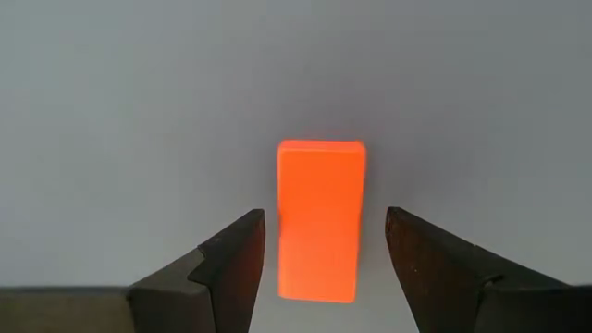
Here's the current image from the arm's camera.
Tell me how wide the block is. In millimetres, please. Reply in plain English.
Close to 30 mm.

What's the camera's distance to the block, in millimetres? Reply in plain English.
Close to 112 mm.

